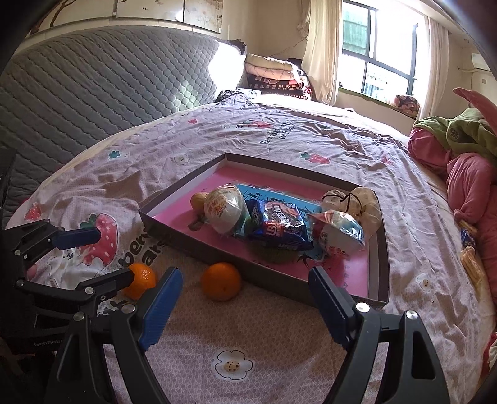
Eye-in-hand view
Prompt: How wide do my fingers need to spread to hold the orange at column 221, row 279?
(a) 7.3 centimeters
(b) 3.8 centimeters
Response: (b) 3.8 centimeters

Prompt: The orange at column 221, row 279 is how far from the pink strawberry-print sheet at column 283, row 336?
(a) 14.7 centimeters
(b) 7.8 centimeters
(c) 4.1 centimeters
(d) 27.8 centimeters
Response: (b) 7.8 centimeters

